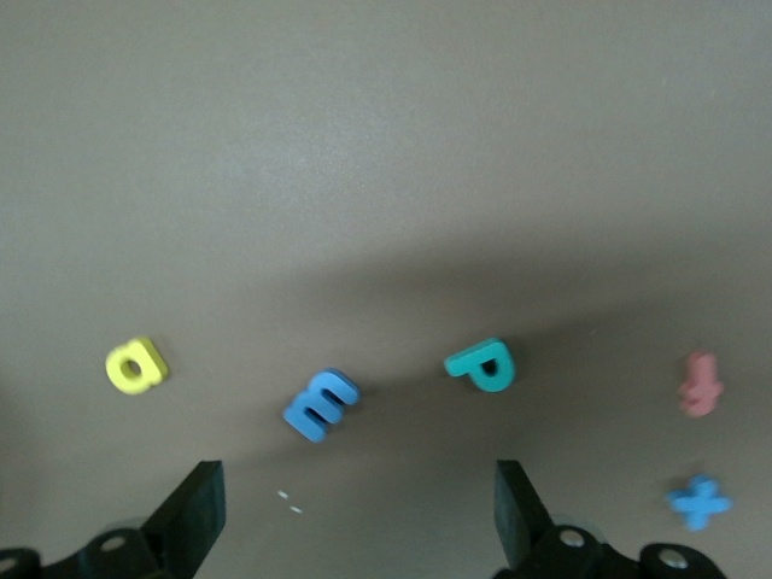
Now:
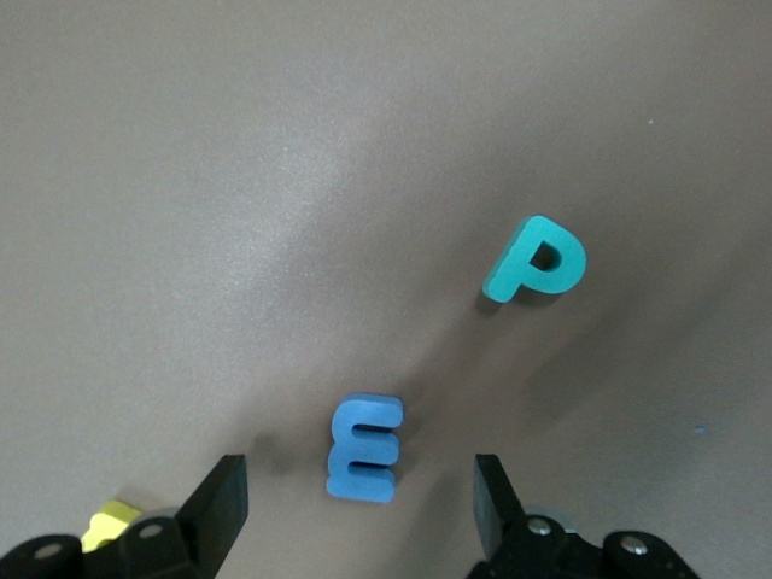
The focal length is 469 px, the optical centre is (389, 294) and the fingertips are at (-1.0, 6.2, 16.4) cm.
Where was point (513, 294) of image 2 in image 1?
[460, 375]
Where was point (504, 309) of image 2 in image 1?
[449, 379]
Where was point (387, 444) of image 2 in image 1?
[335, 410]
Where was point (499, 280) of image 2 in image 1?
[457, 363]
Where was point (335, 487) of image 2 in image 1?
[288, 415]
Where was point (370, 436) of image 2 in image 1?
[329, 399]
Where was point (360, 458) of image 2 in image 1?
[314, 408]
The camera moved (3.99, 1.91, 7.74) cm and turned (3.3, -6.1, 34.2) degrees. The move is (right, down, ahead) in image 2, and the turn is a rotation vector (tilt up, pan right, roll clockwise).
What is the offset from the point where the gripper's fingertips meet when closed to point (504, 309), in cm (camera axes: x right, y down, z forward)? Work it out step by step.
Same point in image 1: (449, 379)
Lens distortion: small
With the camera's turn undone = (449, 379) rotated by (-3.3, 6.1, -34.2) degrees = (546, 343)
Disparity in x = 546 - 504 = 42 px
Pixels from centre = 546 - 389 = 157 px
Depth = (focal length * move right - pixels from centre * move ahead) / disparity = (469 * 3.99 - 157 * 7.74) / 42 = (1871.31 - 1215.18) / 42 = 656.13 / 42 = 15.6 cm
Right of the camera = (x - centre x) * depth / focal length = (504 - 389) * 15.6 / 469 = 3.8 cm
Down from the camera = (y - centre y) * depth / focal length = (309 - 294) * 15.6 / 469 = 0.5 cm
Offset = (right, down, depth) - fingertips = (3.8, 0.5, 15.6) - (-1.0, 6.2, 16.4) = (4.8, -5.7, -0.8) cm
Between the fingers? no
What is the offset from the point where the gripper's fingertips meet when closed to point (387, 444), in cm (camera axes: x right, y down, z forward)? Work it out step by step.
Same point in image 1: (335, 410)
Lens distortion: small
With the camera's turn undone = (335, 410) rotated by (-3.3, 6.1, -34.2) degrees = (465, 434)
Disparity in x = 465 - 387 = 78 px
Pixels from centre = 465 - 389 = 76 px
Depth = (focal length * move right - pixels from centre * move ahead) / disparity = (469 * 3.99 - 76 * 7.74) / 78 = (1871.31 - 588.24) / 78 = 1283.07 / 78 = 16.4 cm
Right of the camera = (x - centre x) * depth / focal length = (387 - 389) * 16.4 / 469 = -0.1 cm
Down from the camera = (y - centre y) * depth / focal length = (444 - 294) * 16.4 / 469 = 5.2 cm
Offset = (right, down, depth) - fingertips = (-0.1, 5.2, 16.4) - (-1.0, 6.2, 16.4) = (0.9, -1.0, 0.0) cm
Between the fingers? yes
